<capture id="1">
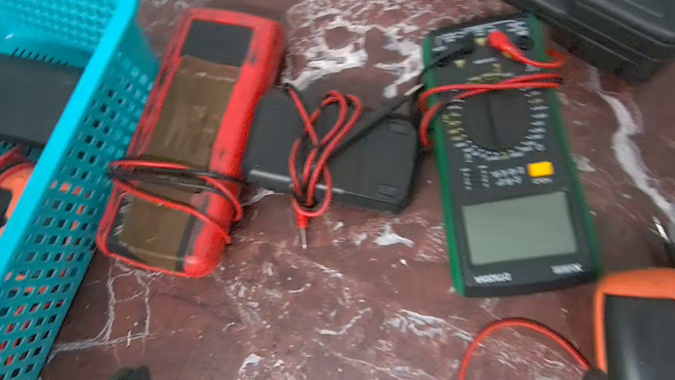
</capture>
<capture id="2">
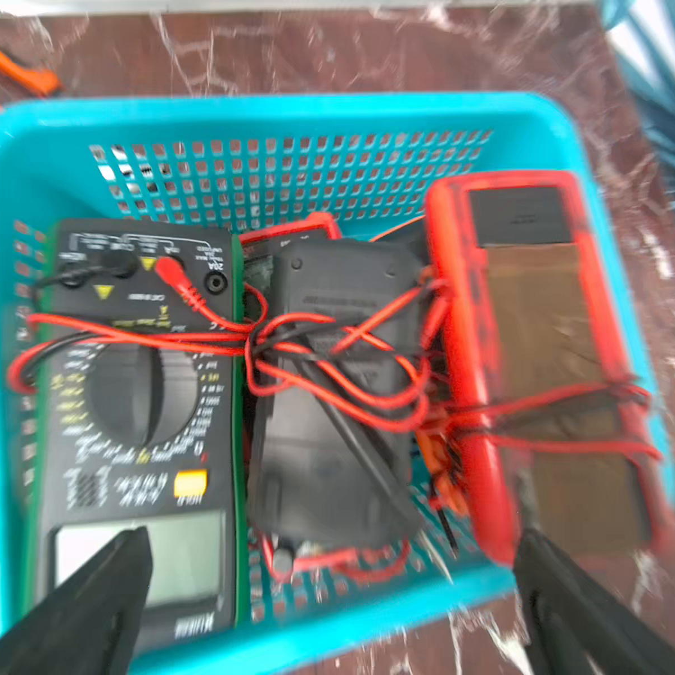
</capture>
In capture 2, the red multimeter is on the right.
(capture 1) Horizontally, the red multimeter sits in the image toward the left.
